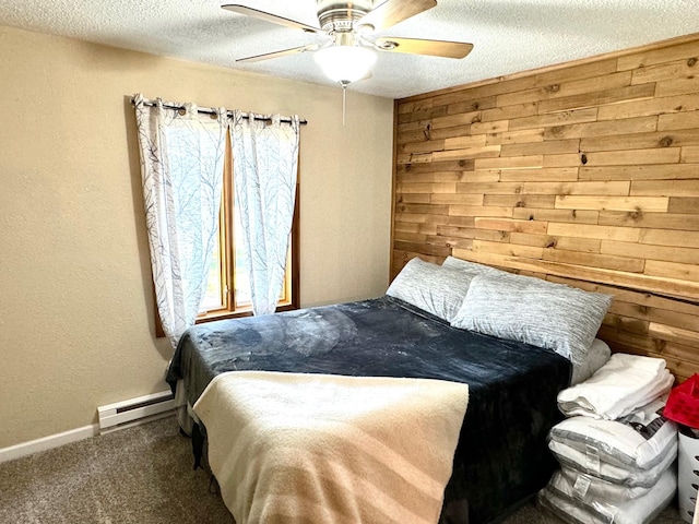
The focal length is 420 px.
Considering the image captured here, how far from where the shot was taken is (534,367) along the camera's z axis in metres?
2.01

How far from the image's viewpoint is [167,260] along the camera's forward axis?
102 inches

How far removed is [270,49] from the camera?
2.38 metres

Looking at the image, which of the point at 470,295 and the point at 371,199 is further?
the point at 371,199

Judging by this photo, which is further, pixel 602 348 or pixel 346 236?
pixel 346 236

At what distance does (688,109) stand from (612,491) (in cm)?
184

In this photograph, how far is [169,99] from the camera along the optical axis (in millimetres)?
2576

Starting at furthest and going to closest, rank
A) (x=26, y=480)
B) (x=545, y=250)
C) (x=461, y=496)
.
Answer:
(x=545, y=250), (x=26, y=480), (x=461, y=496)

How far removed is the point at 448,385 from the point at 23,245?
89.4 inches

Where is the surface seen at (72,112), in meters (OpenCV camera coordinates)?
(-1.50, -0.81, 2.30)

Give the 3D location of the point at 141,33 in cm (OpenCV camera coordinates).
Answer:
(-106, -117, 217)

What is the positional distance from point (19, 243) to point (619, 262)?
10.7 feet

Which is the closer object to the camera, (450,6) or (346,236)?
(450,6)

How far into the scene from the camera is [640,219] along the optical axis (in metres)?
2.29

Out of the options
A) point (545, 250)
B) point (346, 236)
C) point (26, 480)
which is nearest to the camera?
point (26, 480)

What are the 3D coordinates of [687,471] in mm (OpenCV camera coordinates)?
(1520, 940, 1908)

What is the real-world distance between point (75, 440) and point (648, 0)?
141 inches

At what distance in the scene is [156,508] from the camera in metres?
1.98

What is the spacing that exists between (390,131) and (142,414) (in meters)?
2.82

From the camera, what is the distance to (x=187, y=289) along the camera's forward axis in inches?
106

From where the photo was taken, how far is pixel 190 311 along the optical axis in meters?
2.71

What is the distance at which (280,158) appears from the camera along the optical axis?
2951 mm

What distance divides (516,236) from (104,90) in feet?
8.78
